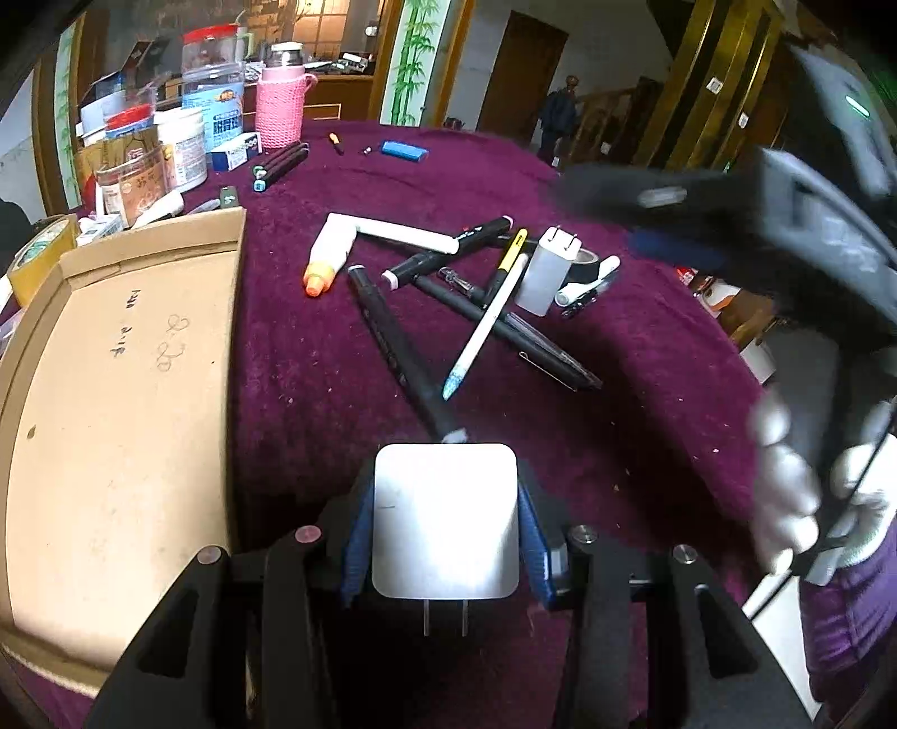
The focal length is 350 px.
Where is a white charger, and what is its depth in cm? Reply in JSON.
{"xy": [559, 247], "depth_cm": 22.6}
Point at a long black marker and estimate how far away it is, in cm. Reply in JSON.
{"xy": [421, 264], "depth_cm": 24.4}
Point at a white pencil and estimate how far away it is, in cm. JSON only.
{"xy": [493, 309], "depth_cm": 22.0}
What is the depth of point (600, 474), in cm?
18.0
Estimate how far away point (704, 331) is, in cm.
31.9
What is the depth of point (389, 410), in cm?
17.9
